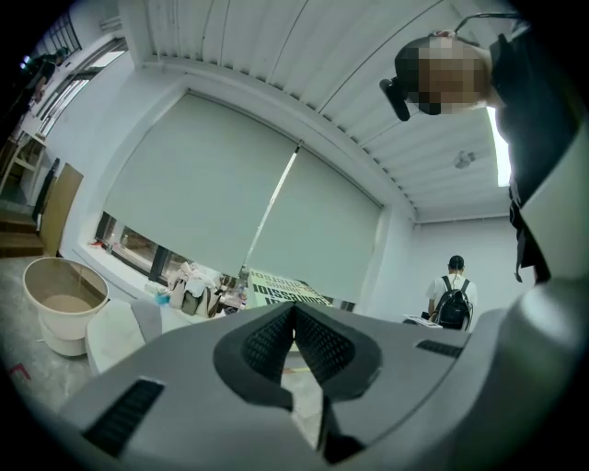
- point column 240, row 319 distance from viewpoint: 76 mm.
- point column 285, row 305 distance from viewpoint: 101 mm.
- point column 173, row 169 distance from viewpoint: 809 mm.
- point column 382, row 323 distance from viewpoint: 67 mm.
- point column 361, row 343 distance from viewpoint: 51 mm.
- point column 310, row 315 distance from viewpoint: 85 mm.
